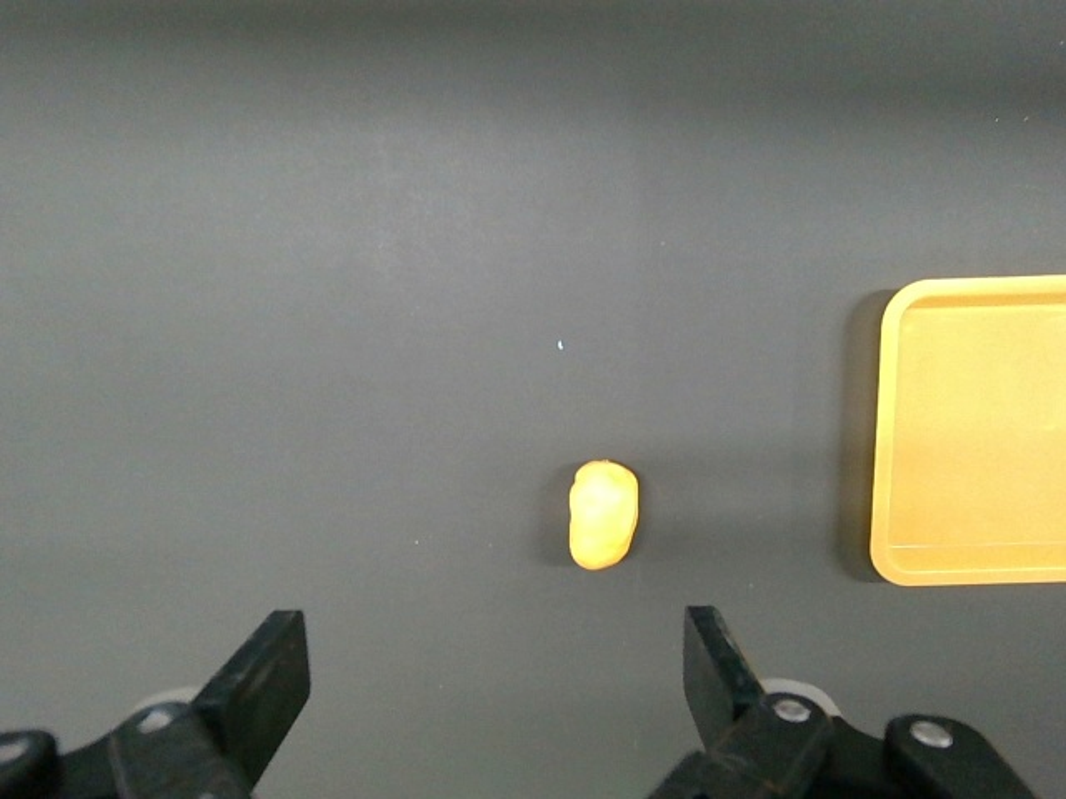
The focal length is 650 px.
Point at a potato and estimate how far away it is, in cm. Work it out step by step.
Location: (600, 515)
Edges: (604, 460), (604, 568)
Size in the image = 568 - 460 = 108 px
True size ≈ 9.1 cm
Depth = focal length × true size / size in the image = 650 × 9.1 / 108 = 54.8 cm
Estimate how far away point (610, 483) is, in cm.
53.4
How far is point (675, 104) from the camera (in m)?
0.528
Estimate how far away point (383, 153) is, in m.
0.537
